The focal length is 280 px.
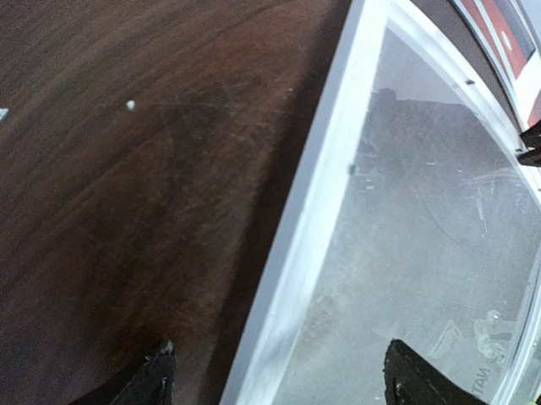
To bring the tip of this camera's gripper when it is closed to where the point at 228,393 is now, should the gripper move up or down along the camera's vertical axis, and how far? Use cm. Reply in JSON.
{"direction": "down", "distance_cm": 2.6}

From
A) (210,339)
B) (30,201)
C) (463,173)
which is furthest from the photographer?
(463,173)

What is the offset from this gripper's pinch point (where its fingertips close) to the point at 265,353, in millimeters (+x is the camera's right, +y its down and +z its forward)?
(-6, 7, 17)

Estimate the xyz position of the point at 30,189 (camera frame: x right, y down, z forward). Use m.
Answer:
(-0.087, -0.008, 0.074)

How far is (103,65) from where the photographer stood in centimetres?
8.3

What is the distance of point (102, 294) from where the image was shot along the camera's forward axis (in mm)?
86

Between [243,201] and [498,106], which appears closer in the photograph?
[243,201]

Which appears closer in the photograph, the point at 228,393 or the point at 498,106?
the point at 228,393

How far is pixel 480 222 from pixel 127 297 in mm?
232

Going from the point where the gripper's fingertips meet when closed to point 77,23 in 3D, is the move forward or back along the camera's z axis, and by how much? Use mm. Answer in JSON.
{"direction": "back", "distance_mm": 18}

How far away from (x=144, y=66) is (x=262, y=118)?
2.01 inches

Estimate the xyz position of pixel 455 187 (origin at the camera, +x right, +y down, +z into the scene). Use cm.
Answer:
(11.9, -1.6, 16.5)

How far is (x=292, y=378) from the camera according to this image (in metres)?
0.119

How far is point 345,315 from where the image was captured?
12.9 centimetres

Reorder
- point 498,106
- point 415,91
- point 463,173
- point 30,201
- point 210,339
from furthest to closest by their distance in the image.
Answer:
1. point 498,106
2. point 463,173
3. point 415,91
4. point 210,339
5. point 30,201

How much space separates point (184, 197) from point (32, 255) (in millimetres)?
62

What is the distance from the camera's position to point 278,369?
0.376 feet

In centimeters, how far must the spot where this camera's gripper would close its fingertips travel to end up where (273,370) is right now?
2.8

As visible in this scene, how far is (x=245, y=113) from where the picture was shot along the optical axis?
10.6 centimetres

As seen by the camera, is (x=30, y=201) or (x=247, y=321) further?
(x=247, y=321)

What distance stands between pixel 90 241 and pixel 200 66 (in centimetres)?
7.7

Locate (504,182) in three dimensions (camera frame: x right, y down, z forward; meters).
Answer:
(0.207, -0.026, 0.203)

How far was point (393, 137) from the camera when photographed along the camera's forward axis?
0.454ft

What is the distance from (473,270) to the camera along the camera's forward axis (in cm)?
18.1

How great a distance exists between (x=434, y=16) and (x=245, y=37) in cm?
16.3

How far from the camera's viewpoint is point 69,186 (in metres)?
0.081

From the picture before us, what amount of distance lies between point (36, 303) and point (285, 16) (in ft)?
0.523
